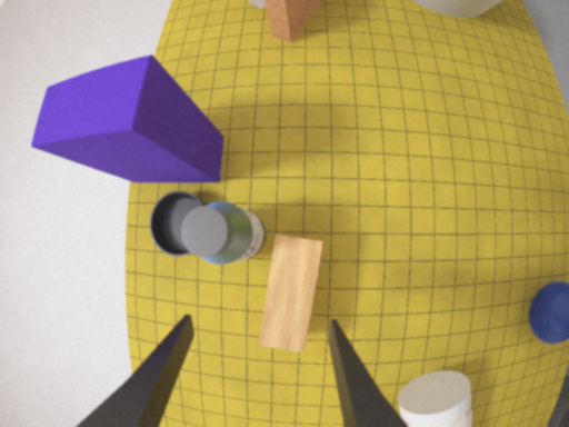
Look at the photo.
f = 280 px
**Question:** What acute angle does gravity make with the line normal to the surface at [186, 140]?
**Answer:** About 90°

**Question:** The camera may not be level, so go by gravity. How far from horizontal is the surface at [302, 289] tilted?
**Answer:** About 0°

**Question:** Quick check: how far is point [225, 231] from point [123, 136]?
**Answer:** About 8cm

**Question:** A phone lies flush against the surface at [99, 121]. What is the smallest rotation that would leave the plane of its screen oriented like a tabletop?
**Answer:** About 0°

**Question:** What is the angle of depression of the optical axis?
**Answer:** About 82°

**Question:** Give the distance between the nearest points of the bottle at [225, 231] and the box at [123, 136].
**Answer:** About 3cm

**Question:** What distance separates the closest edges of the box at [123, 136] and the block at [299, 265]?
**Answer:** About 8cm

